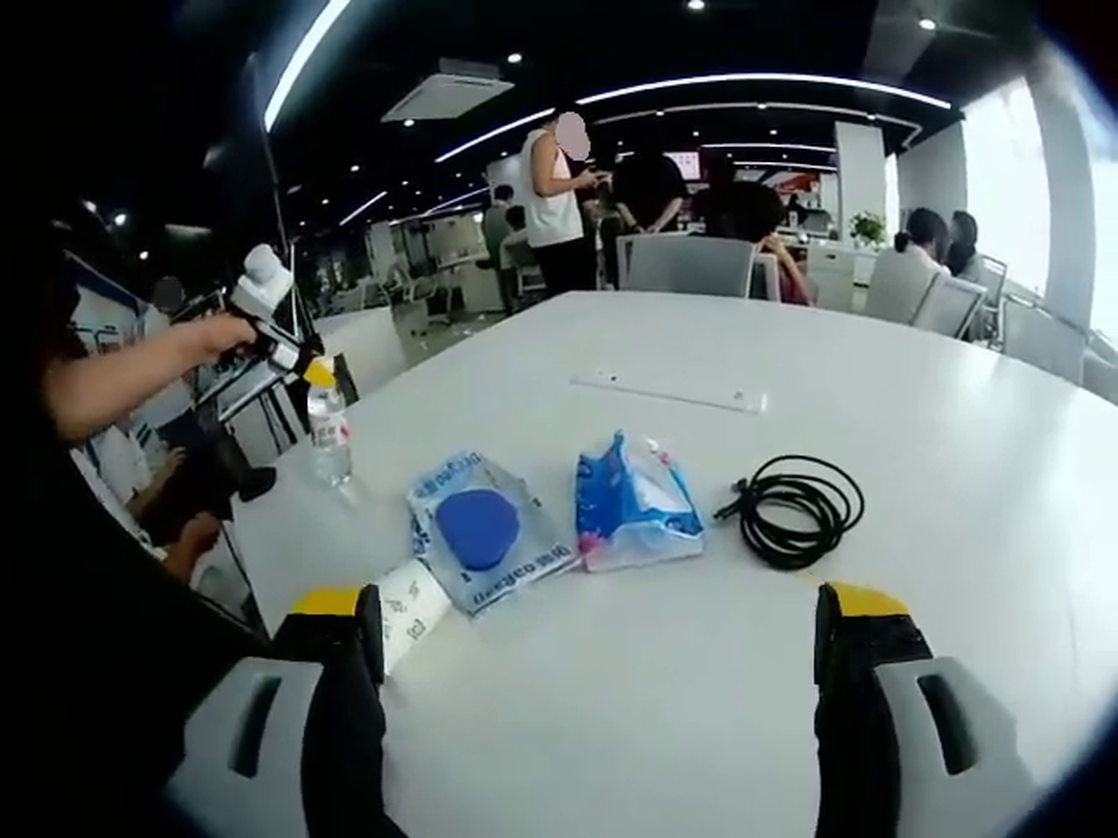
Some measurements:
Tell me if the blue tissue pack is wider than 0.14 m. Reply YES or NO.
NO
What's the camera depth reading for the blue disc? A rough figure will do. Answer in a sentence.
From the viewpoint of this photo, the blue disc is 0.35 m away.
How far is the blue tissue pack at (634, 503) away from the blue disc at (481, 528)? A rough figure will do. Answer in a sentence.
The direct distance between the blue tissue pack and the blue disc works out to 0.16 m.
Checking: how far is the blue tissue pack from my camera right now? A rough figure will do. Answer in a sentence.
From the lens, the blue tissue pack is about 0.29 m away.
